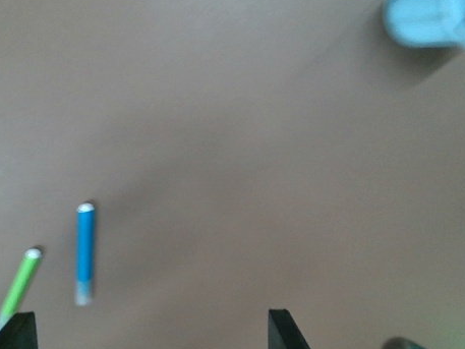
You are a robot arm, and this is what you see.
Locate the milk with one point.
This photo doesn't show any milk.
